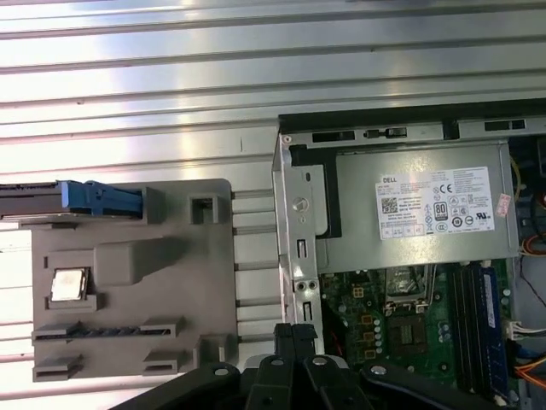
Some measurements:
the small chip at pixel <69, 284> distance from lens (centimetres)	35.3
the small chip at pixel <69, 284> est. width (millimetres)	34
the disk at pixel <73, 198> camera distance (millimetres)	213
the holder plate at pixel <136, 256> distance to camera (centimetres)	23.5
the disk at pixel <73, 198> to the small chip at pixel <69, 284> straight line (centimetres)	18.6
